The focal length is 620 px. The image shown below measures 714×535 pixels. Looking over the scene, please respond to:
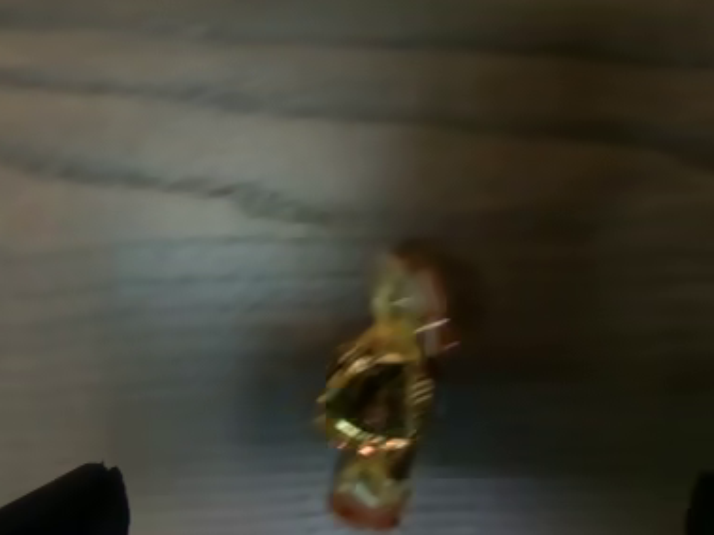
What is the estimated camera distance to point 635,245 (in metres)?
0.119

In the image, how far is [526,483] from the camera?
0.129m

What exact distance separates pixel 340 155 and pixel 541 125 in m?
0.040

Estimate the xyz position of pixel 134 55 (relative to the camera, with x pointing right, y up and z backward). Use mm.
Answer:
(-43, 42, -126)

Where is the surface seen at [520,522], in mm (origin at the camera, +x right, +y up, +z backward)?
(36, -56, -130)

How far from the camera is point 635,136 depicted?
11.6cm

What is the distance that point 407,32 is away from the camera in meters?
0.119

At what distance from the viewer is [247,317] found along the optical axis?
0.430 feet

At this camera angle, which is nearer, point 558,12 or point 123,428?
point 558,12

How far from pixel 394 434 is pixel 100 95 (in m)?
0.089

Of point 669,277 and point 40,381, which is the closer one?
point 669,277

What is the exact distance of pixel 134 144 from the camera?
12.9 centimetres

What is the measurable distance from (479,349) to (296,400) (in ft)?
0.132

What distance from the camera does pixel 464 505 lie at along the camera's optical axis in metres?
0.131

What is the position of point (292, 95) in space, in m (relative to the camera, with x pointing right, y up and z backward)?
(-0.012, 0.034, -0.123)

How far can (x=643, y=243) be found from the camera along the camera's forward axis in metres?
0.119

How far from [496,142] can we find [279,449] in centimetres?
7.9

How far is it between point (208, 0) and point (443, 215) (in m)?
0.062

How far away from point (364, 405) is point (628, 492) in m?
0.061

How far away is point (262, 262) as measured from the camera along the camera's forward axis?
0.423 ft
